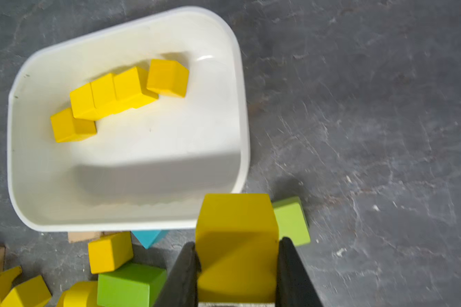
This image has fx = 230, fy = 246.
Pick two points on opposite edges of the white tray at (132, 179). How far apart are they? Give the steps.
Real size ≈ 16.6 cm
Edges: (122, 24), (131, 229)
Apparent size = √((131 − 122)² + (229 − 24)²) = 205 px
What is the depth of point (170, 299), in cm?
6.6
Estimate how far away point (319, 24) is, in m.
0.227
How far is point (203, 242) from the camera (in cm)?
8.4
